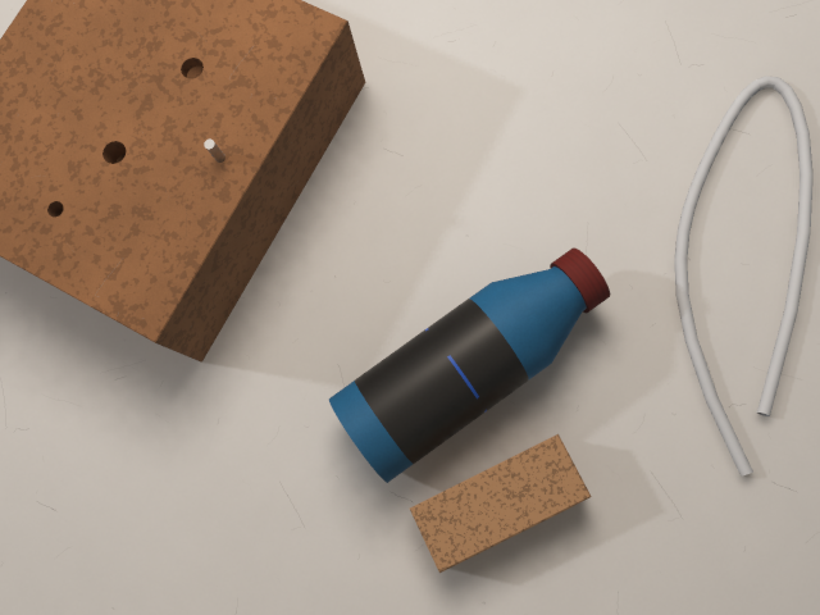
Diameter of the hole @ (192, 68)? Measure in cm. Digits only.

1

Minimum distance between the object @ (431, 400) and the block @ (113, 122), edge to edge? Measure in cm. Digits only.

8

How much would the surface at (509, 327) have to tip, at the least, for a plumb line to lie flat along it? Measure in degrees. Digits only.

86

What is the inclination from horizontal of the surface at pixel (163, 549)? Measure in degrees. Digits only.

0

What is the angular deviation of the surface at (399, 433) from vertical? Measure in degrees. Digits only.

63

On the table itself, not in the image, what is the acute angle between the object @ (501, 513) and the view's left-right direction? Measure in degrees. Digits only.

26

